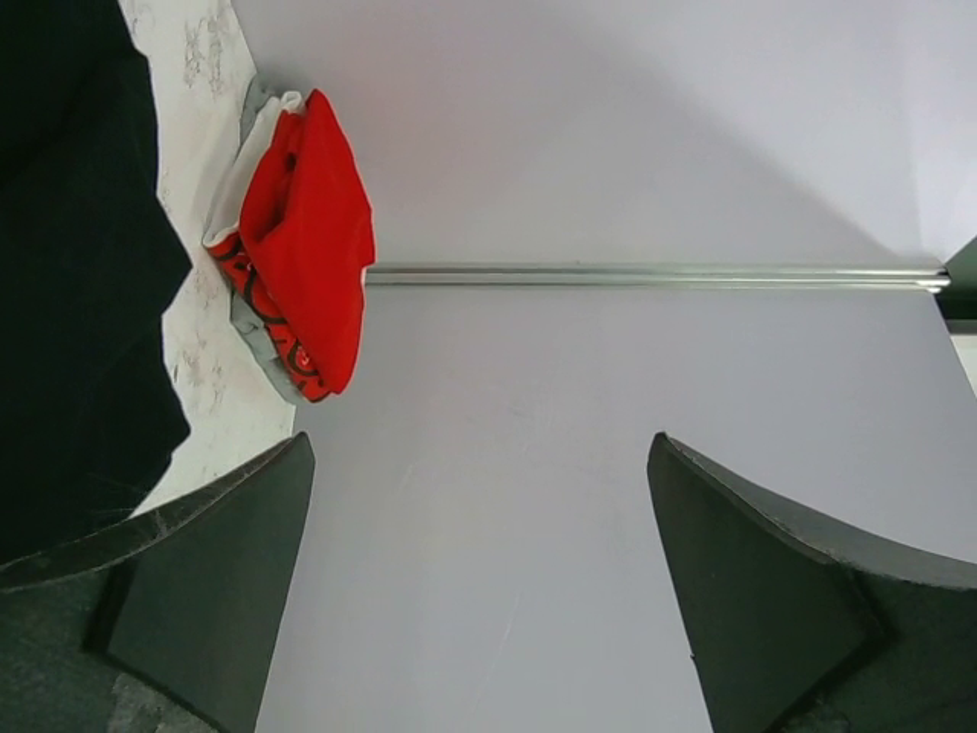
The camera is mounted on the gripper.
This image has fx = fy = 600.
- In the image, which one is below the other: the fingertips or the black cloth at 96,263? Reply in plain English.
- In the image, the fingertips are below the black cloth at 96,263.
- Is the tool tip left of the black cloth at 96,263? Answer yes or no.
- no
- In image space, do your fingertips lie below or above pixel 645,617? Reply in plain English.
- The fingertips appear above pixel 645,617 in the frame.
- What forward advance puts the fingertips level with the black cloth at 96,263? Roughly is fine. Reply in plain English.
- In the gripper's forward direction, the gap from the tips to the black cloth at 96,263 measures 124 mm.
